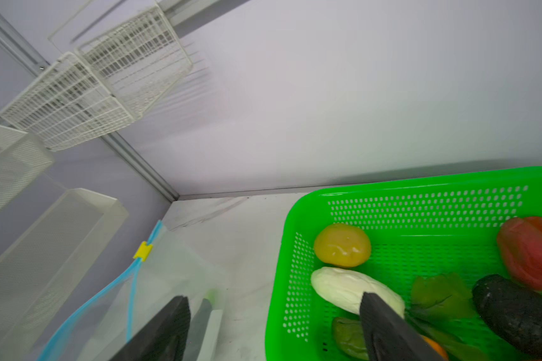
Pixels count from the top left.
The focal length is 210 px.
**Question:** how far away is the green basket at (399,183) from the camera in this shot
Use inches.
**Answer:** 12.4

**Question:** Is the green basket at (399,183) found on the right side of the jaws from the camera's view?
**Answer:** yes

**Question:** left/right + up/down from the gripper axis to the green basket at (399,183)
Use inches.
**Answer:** 7.6 right / 2.2 down

